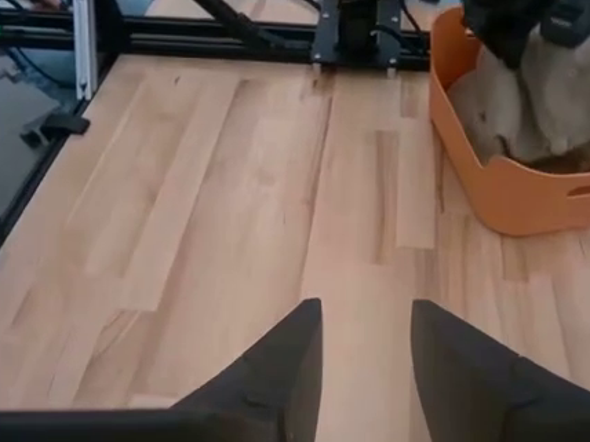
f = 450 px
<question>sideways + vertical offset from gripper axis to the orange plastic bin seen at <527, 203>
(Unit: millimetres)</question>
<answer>Right by 184 mm, then down by 60 mm.</answer>
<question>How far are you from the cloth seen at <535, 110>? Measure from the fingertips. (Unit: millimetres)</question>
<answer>Around 428 mm.</answer>
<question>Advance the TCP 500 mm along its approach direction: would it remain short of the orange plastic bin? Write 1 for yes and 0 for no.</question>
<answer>0</answer>
